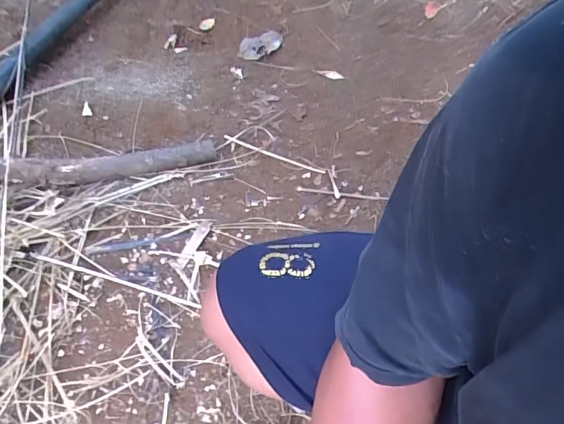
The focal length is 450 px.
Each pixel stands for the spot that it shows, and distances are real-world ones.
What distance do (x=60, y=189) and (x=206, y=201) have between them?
0.303 meters

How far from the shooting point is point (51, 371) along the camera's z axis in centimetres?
75.5

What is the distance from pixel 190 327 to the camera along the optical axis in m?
0.817

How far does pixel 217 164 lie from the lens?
1.004m

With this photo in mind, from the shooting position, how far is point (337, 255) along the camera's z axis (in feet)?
1.531

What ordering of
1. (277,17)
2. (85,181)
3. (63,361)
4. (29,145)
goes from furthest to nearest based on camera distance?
(277,17) > (29,145) > (85,181) > (63,361)

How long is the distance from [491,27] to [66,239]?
120.0cm

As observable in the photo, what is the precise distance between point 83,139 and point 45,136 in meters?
0.087

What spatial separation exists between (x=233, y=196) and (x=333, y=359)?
0.638 metres

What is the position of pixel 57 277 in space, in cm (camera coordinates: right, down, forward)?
(-42.4, 12.3, 84.7)

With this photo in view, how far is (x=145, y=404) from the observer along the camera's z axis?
29.05 inches

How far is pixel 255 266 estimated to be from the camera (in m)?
0.488

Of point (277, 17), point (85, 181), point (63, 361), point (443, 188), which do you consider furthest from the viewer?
point (277, 17)

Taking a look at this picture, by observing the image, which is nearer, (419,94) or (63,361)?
(63,361)

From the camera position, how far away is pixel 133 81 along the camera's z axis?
45.45 inches

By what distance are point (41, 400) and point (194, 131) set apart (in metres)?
0.623

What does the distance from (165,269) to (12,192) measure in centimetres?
36.7

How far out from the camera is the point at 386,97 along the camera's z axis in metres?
1.094

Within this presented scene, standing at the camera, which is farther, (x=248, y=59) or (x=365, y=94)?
(x=248, y=59)

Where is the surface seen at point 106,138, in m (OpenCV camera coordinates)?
(-0.412, -0.172, 1.054)

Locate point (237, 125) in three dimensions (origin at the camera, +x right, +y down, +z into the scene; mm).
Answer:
(-107, -207, 1077)

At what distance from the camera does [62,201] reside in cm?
91.6
